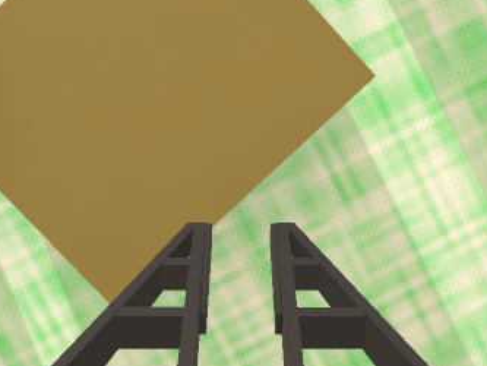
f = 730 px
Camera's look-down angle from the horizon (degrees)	83 deg
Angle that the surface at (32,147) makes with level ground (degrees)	0 deg
